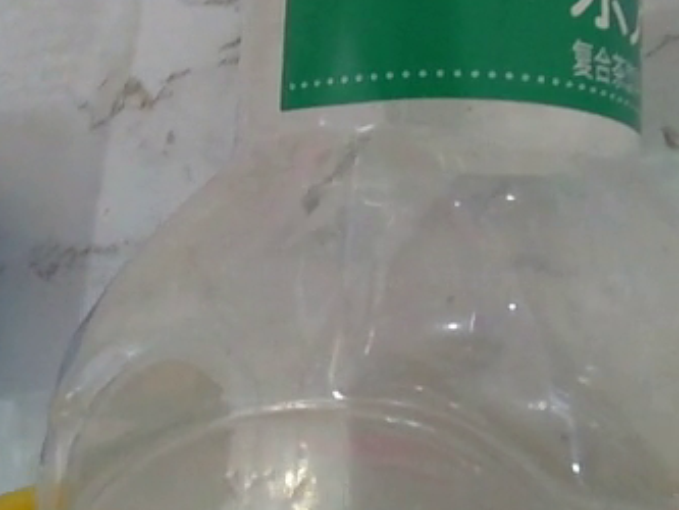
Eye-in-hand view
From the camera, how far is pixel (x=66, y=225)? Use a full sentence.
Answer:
Pixel (x=66, y=225) is at a depth of 5.7 inches.
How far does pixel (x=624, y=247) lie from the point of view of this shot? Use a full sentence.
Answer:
Pixel (x=624, y=247) lies at roughly 3.0 inches from the camera.
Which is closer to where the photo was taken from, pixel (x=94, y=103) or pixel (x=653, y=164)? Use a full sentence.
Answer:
Comparing pixel (x=94, y=103) with pixel (x=653, y=164), the nearer to the camera is pixel (x=653, y=164).
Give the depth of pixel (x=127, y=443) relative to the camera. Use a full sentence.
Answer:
The camera's distance to pixel (x=127, y=443) comes out to 2.8 inches.
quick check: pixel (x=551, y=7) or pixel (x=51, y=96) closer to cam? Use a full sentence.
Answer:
Looking at pixel (x=551, y=7) and pixel (x=51, y=96), the camera sits closer to pixel (x=551, y=7).
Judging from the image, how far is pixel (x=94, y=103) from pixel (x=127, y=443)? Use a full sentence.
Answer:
distance from pixel (x=94, y=103) to pixel (x=127, y=443) is roughly 3.5 inches
